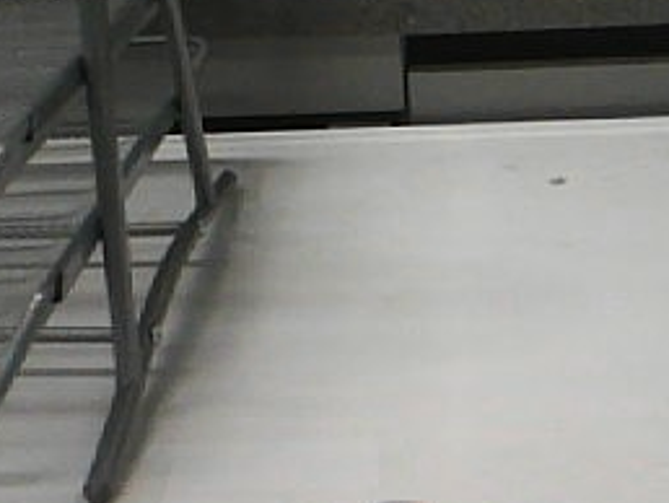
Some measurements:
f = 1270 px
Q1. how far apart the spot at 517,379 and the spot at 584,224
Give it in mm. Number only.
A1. 145

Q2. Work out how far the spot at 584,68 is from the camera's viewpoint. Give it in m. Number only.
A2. 0.738

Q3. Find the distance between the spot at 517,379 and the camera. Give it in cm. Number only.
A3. 50.0

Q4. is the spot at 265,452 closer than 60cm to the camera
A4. yes

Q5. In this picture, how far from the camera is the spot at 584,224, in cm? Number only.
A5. 62.0

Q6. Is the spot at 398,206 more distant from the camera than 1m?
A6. no

